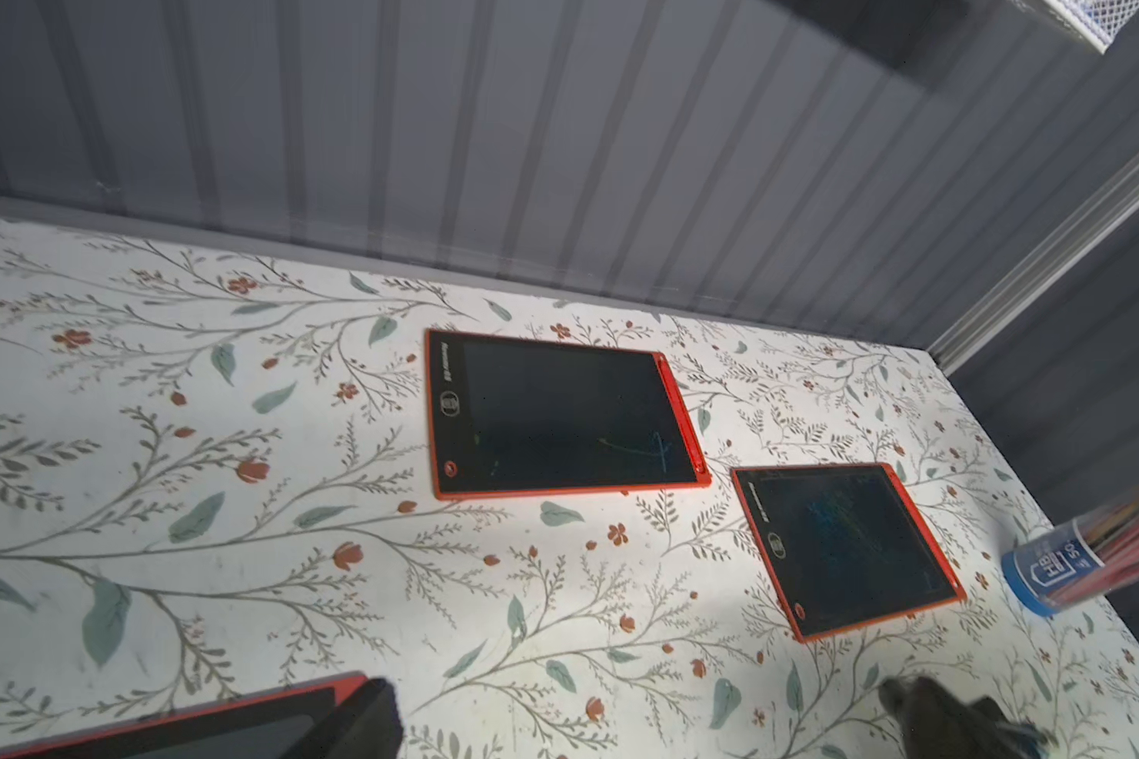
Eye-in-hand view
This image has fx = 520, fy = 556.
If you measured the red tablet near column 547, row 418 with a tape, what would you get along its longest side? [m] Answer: about 0.222 m
